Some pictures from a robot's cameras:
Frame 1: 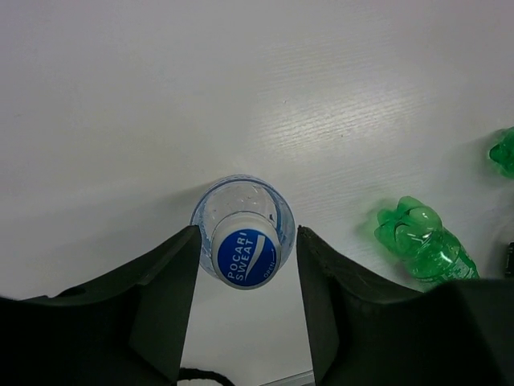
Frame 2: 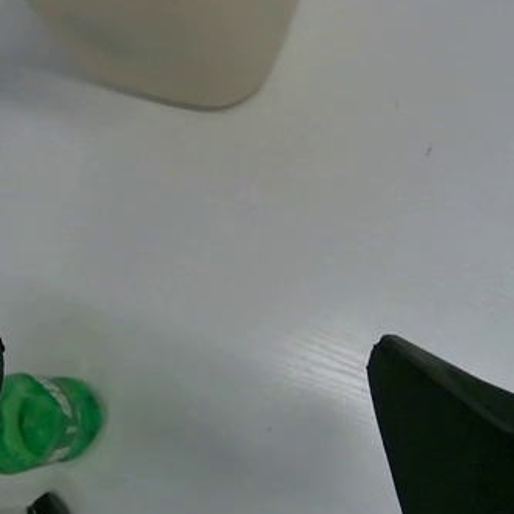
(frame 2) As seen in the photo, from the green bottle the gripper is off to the right.
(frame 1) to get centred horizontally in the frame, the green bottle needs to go left.
